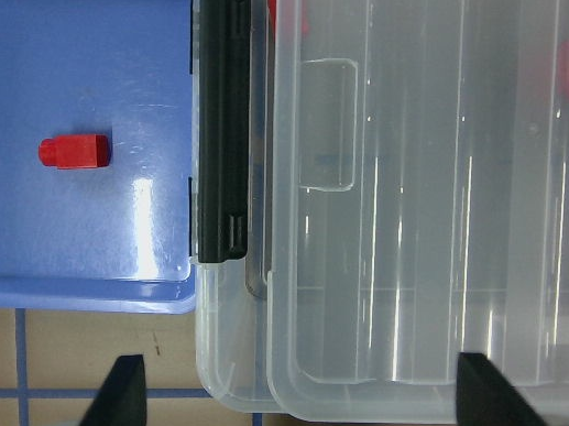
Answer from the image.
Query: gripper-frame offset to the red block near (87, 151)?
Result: 17.5 centimeters to the left / 4.7 centimeters up / 31.3 centimeters forward.
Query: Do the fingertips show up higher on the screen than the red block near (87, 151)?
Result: No.
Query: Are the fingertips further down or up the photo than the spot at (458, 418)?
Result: Up.
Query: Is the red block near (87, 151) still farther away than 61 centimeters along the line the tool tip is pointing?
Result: No.
